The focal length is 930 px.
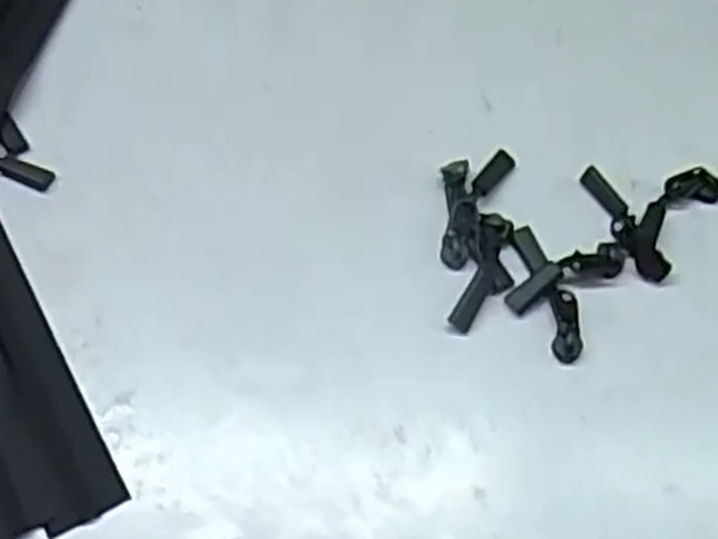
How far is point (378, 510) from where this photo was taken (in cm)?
32.2

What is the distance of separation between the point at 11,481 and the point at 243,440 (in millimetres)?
82

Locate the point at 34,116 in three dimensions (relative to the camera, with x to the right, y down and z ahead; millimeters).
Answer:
(-141, -66, 401)

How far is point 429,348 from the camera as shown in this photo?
0.353m

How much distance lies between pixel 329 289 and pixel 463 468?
0.283ft

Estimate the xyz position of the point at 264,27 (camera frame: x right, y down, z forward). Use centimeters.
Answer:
(-4.4, -11.2, 43.2)

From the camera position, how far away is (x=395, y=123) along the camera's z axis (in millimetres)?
405

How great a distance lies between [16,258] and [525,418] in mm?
207

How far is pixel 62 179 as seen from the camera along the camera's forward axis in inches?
15.22

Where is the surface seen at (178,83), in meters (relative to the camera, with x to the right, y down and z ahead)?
(-0.080, -0.083, 0.415)

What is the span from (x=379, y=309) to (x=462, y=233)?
45mm

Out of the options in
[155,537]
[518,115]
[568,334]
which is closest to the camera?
[155,537]

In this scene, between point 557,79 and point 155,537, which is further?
point 557,79

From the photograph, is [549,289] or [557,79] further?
[557,79]

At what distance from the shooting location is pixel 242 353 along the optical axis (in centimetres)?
35.3

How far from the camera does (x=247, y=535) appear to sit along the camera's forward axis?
31.7cm

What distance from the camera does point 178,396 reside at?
34.3 centimetres

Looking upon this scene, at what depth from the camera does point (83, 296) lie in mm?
360

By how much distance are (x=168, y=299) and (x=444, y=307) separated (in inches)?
4.23

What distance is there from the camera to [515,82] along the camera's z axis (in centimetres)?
41.4

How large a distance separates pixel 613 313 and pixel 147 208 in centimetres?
19.1

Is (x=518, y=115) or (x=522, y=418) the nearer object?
(x=522, y=418)

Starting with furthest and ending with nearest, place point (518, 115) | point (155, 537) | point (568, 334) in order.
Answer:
point (518, 115), point (568, 334), point (155, 537)
